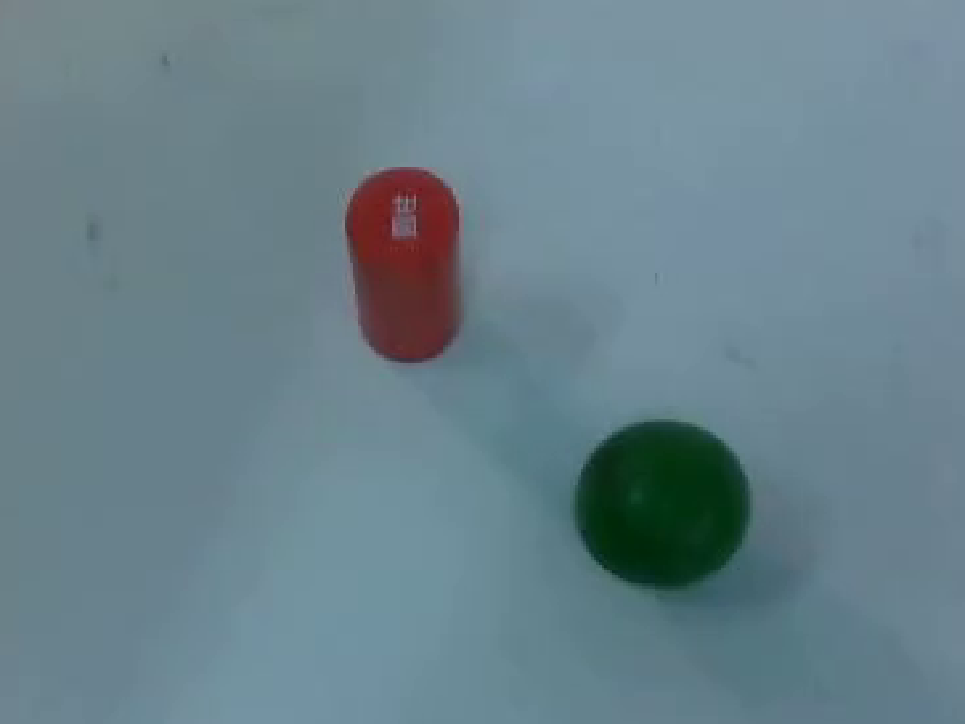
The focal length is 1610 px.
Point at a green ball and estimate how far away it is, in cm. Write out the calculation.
Pixel: (661, 494)
Opposite edges: (576, 503), (748, 503)
Span in the image = 748 - 576 = 172 px
True span: about 4.3 cm
Distance from the camera = focal length * true span / span in the image = 1610 * 4.3 / 172 = 40.2 cm
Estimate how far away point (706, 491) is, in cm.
40.9
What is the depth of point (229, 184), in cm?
49.0
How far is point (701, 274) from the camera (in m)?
0.470
